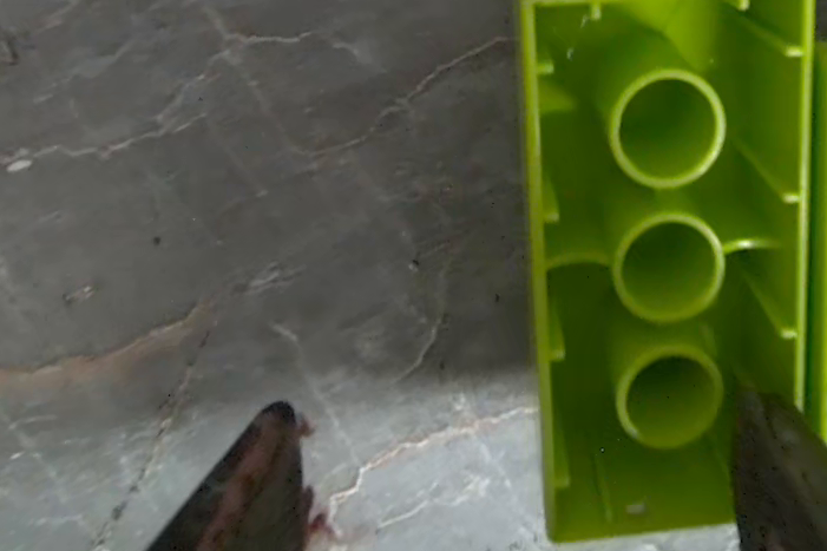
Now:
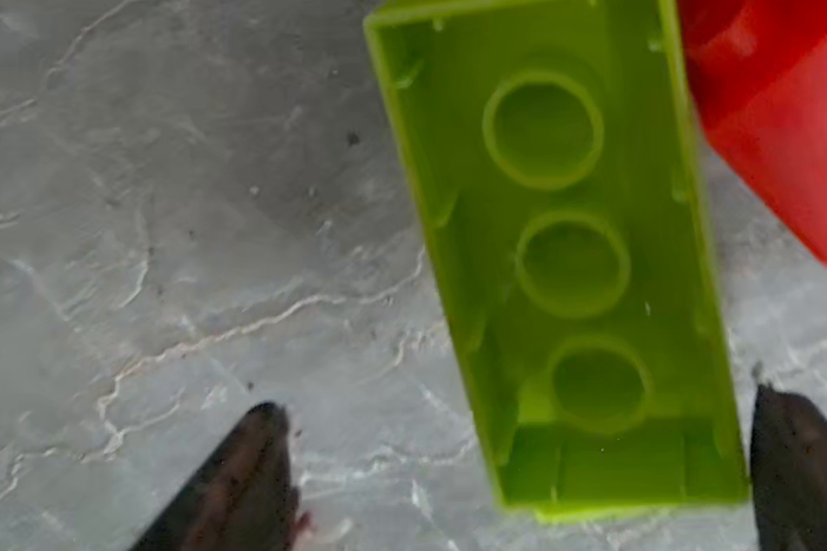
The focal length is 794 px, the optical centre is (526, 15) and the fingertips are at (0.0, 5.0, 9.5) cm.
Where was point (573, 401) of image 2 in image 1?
out of view
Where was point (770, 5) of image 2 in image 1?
out of view
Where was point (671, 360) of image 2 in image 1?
out of view
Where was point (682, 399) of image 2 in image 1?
out of view
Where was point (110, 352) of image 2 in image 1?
[362, 437]
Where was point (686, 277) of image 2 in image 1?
out of view
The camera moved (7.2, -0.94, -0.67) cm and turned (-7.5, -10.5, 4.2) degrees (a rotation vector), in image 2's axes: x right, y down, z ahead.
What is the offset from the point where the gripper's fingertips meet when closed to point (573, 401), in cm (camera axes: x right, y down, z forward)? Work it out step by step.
Match in image 1: out of view, so can't triangulate
Depth ≈ 10.2 cm
Right of the camera ≈ 0.6 cm
Down from the camera ≈ 4.7 cm
Offset = (right, down, depth) − fingertips = (0.6, 4.7, 10.2) − (0.0, 5.0, 9.5) = (0.6, -0.3, 0.7) cm
Would closing now pinch that exact spot? maybe
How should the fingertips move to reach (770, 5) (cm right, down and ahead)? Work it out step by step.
Match in image 1: out of view, so can't triangulate
Depth ≈ 8.0 cm
Right of the camera = (x − centre x) × depth ÷ focal length = (770 − 526) × 8.0 ÷ 794 = 2.5 cm
Down from the camera = (y − centre y) × depth ÷ focal length = (5 − 15) × 8.0 ÷ 794 = -0.1 cm
Offset = (right, down, depth) − fingertips = (2.5, -0.1, 8.0) − (0.0, 5.0, 9.5) = (2.5, -5.1, -1.5) cm
Would closing now pinch that exact spot? no
